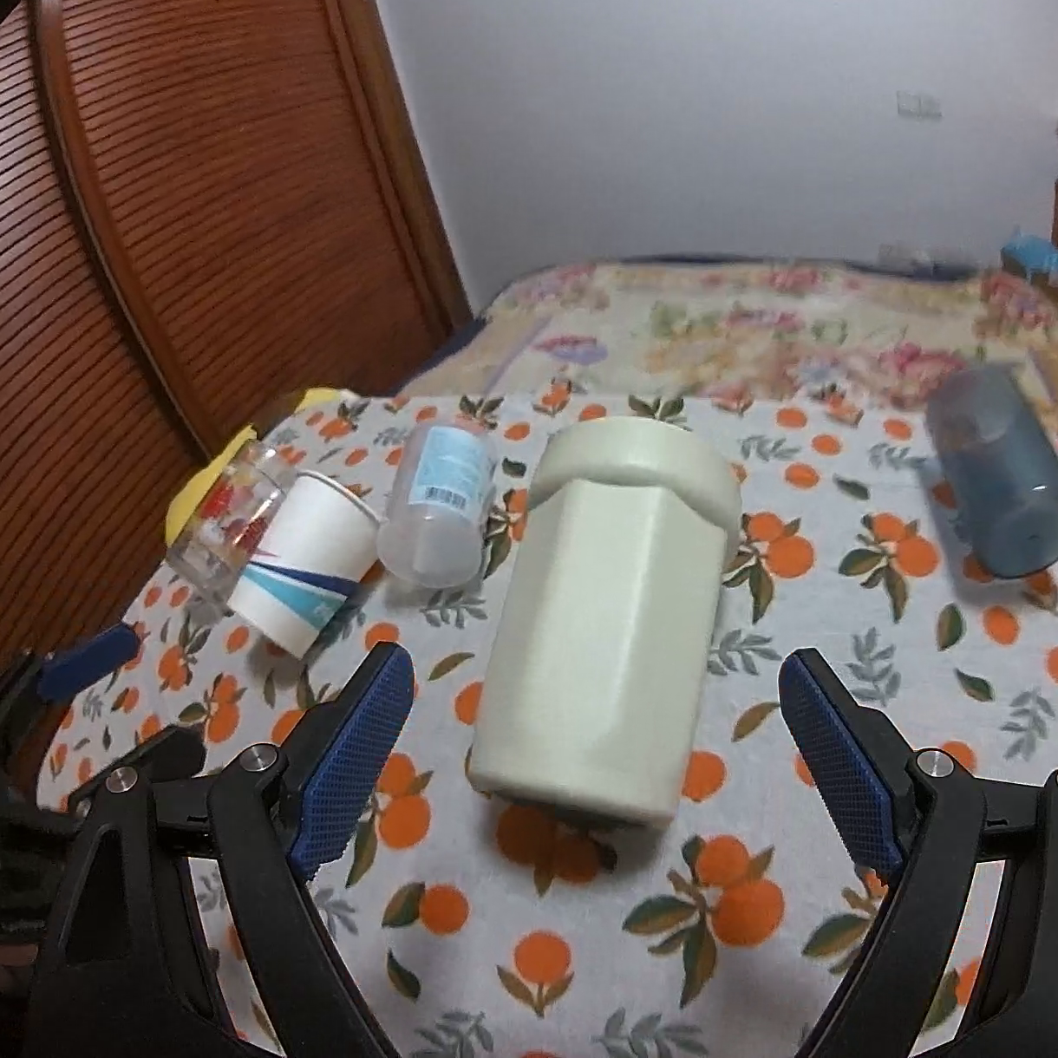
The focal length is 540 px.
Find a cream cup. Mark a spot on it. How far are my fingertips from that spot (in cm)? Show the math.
Where the fingertips would meet: pixel (601, 653), depth ≈ 12.9 cm
Cream cup: pixel (611, 625), depth ≈ 15.5 cm
Forward = object depth − fingertip depth = 15.5 − 12.9 = 2.6 cm
Right of the fingertips ≈ 0.3 cm
Down from the fingertips ≈ -0.1 cm
Distance = √(forward² + right² + down²) = √(2.6² + 0.3² + (-0.1)²) = 2.6 cm
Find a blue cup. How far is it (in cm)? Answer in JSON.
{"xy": [1002, 486], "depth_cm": 18.7}
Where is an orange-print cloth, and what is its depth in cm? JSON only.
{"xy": [785, 929], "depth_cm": 13.2}
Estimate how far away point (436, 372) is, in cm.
94.9
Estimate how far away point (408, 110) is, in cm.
169.4
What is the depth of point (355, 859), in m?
0.171
